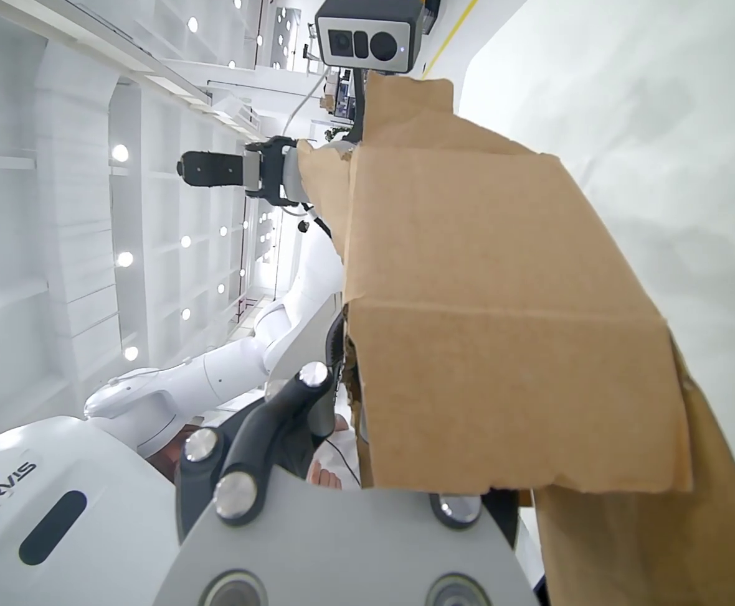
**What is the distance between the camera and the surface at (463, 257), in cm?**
about 7.6 cm

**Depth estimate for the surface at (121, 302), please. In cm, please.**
about 431.3 cm

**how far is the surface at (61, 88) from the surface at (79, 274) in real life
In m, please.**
about 2.257 m

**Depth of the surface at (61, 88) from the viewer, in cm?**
about 298.1 cm

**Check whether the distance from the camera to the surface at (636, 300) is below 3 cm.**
no

